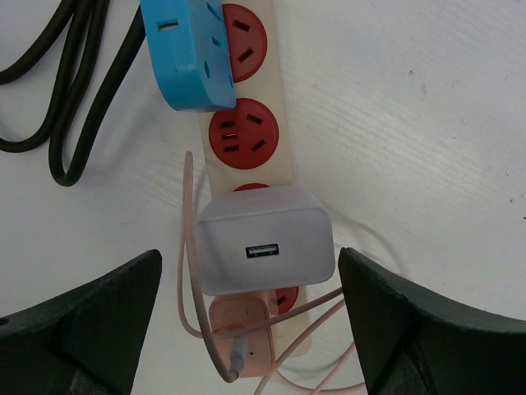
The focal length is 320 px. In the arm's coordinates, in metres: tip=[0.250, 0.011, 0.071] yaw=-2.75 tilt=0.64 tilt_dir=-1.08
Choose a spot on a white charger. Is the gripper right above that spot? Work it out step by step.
White charger: at (264, 239)
Where the gripper would land: (250, 253)
Error right in the image ≈ 0.008 m
Error up in the image ≈ 0.016 m
Image right, in the arm's axes = (cos(yaw), sin(yaw)) = (cos(-2.75), sin(-2.75)) = (-0.924, -0.382)
Image up, in the arm's axes = (-sin(yaw), cos(yaw)) = (0.382, -0.924)
Move = error right * image right + error up * image up = 0.008 * (-0.924, -0.382) + 0.016 * (0.382, -0.924) = (-0.001, -0.018) m
Goal = tip + move = (0.250, 0.011) + (-0.001, -0.018) = (0.249, -0.007) m
Distance to move = sqrt((-0.001)^2 + (-0.018)^2) = 0.018 m
Lined up (within 0.02 m)? 0.018 < 0.02, so yes
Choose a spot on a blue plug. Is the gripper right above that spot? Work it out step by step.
Blue plug: at (185, 29)
Where the gripper would land: (250, 253)
Error right in the image ≈ -0.018 m
Error up in the image ≈ 0.087 m
Image right, in the arm's axes = (cos(yaw), sin(yaw)) = (cos(-2.75), sin(-2.75)) = (-0.924, -0.382)
Image up, in the arm's axes = (-sin(yaw), cos(yaw)) = (0.382, -0.924)
Move = error right * image right + error up * image up = -0.018 * (-0.924, -0.382) + 0.087 * (0.382, -0.924) = (0.050, -0.074) m
Goal = tip + move = (0.250, 0.011) + (0.050, -0.074) = (0.300, -0.063) m
Distance to move = sqrt(0.050^2 + (-0.074)^2) = 0.089 m
Lined up (within 0.02 m)? 0.089 >= 0.02, so no
